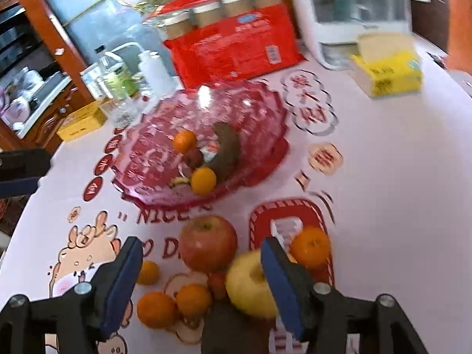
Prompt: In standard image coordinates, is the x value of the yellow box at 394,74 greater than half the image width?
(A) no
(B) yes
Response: (B)

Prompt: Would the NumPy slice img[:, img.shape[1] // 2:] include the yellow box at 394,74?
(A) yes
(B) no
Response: (A)

